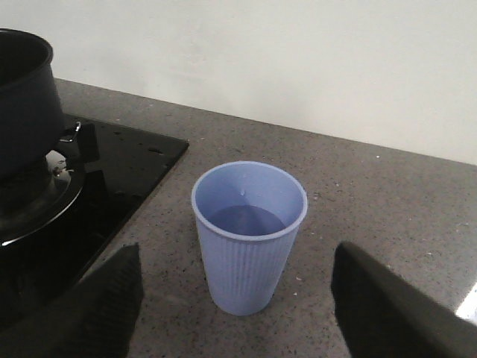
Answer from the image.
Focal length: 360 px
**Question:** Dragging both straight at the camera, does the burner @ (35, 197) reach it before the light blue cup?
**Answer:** no

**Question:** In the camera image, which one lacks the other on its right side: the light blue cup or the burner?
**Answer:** the light blue cup

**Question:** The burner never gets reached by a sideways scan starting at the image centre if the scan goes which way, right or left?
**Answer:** right

